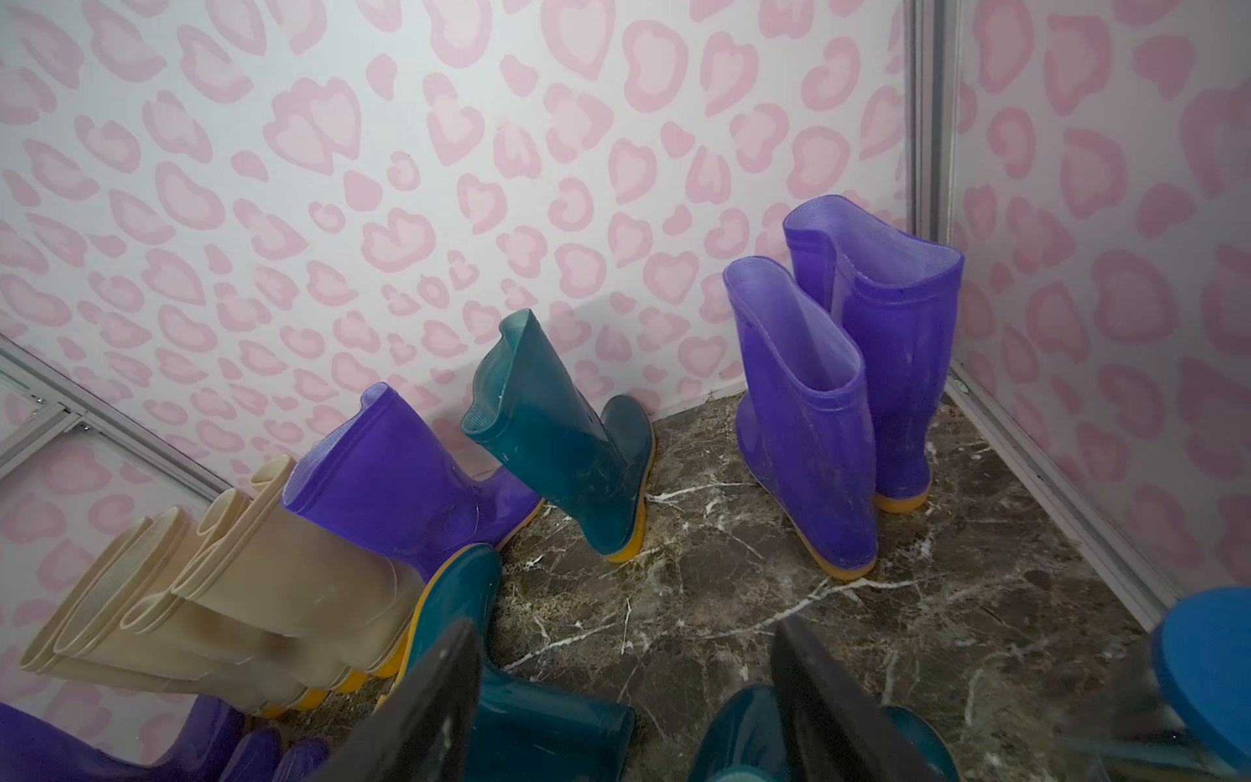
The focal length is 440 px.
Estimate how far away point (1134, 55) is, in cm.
27.4
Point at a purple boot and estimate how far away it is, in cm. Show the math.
Pixel: (380, 487)
Edge pixels: (325, 438), (471, 543)
Apparent size = √((471 − 325)² + (543 − 438)²) = 180 px
Physical size ≈ 21.4 cm
Depth = focal length × physical size / apparent size = 440 × 21.4 / 180 = 52.3 cm
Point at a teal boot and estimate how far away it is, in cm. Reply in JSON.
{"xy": [580, 457], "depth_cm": 45.5}
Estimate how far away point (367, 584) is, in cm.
53.4
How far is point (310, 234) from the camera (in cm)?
54.6
